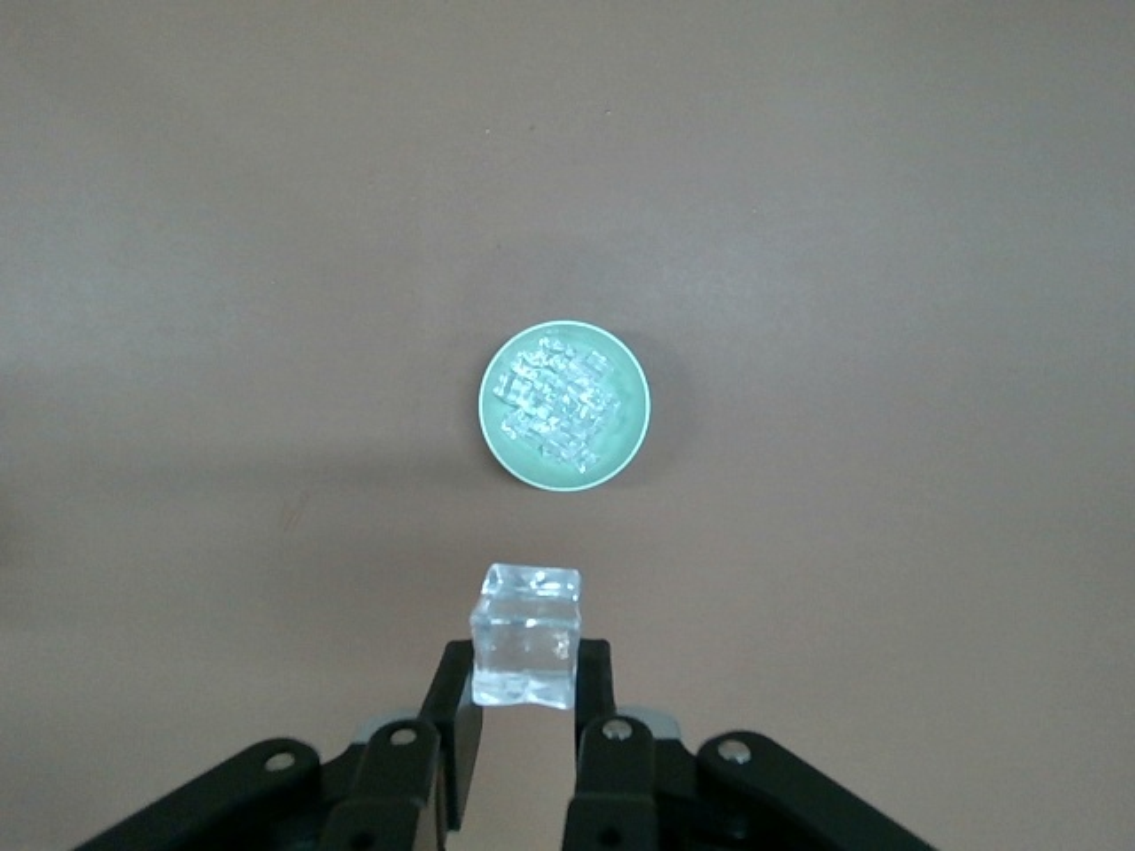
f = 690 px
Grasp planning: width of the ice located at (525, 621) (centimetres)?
Approximately 2.4 centimetres.
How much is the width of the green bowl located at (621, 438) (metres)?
Probably around 0.136 metres.
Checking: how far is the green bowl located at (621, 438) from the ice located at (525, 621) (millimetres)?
I get 411 millimetres.
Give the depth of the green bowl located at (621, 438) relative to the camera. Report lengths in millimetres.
It's 559 millimetres away.
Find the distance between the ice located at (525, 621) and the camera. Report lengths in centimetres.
It's 15.3 centimetres away.
